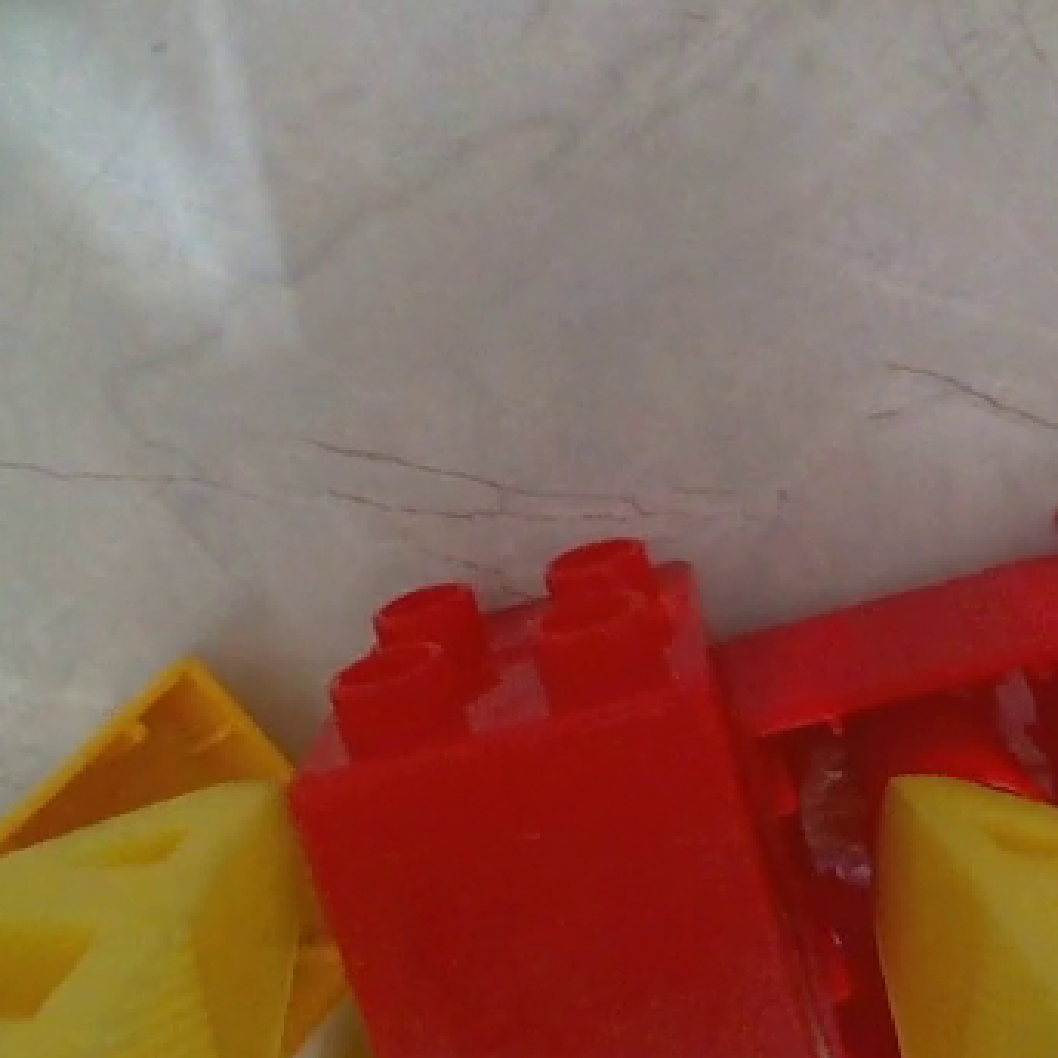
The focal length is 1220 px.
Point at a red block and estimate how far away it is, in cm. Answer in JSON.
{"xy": [538, 868], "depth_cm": 8.5}
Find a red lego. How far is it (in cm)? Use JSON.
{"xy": [1004, 677], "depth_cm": 10.1}
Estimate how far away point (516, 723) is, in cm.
8.5
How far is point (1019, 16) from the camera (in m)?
0.11
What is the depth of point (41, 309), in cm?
11.5
